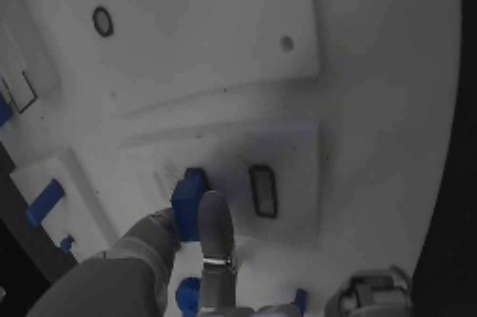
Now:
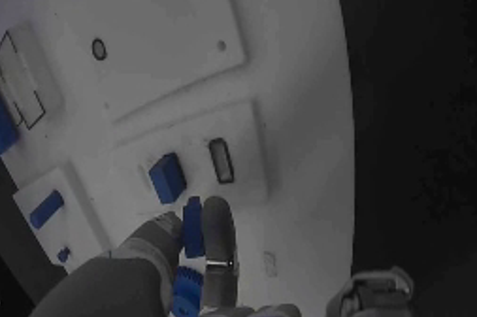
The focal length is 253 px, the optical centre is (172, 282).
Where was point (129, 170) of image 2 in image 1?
[142, 173]
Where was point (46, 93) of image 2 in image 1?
[38, 72]
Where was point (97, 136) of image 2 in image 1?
[102, 127]
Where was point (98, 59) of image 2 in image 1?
[103, 34]
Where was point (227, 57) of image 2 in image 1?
[292, 62]
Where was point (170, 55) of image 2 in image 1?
[206, 42]
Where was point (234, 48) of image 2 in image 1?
[306, 51]
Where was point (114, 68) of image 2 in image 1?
[123, 48]
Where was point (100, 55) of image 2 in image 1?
[105, 30]
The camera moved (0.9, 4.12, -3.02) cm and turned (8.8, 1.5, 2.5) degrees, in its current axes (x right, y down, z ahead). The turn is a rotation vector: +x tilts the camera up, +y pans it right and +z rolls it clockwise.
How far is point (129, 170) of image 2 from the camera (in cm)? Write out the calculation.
In image 1: (142, 173)
Lens distortion: too large to triangulate
Estimated depth: about 18.9 cm
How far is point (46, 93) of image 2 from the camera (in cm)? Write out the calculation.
In image 1: (38, 72)
Lens distortion: too large to triangulate
Estimated depth: about 17.2 cm
